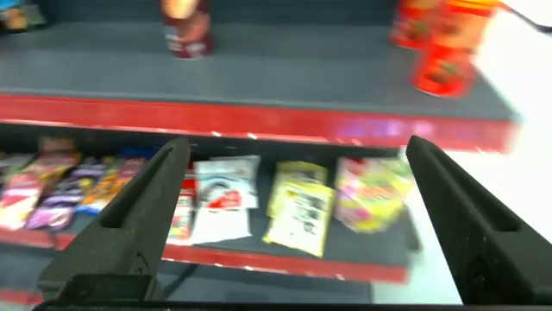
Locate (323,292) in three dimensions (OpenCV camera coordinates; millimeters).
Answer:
(162, 463, 974)

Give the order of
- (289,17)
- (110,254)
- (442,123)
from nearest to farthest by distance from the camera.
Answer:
(110,254)
(442,123)
(289,17)

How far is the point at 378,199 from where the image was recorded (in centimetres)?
62.8

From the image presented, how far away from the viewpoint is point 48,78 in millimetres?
419

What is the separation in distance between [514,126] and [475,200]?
1.063 ft

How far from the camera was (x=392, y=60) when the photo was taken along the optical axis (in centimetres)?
43.5

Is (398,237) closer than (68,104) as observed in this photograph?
No

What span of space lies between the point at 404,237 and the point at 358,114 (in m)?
0.480

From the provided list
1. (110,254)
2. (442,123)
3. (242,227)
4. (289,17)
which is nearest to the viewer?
(110,254)

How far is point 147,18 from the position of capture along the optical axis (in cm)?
59.7

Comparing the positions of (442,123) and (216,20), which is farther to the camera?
(216,20)

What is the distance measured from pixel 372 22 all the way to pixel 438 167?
534 millimetres

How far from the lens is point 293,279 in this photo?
1004mm

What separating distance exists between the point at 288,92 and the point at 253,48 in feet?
0.529

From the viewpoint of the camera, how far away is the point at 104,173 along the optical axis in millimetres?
810

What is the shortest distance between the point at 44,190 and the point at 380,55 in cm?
91.2

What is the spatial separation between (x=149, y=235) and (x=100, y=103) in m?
0.356

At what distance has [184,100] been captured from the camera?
36.2cm

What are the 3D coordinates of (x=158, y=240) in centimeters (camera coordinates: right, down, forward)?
(-3.9, 2.8, 9.4)

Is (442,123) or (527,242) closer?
(527,242)

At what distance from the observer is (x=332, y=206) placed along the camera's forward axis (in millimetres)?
754

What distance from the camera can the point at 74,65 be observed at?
0.454m

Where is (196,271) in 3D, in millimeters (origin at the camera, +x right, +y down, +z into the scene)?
(-285, 415, 1029)
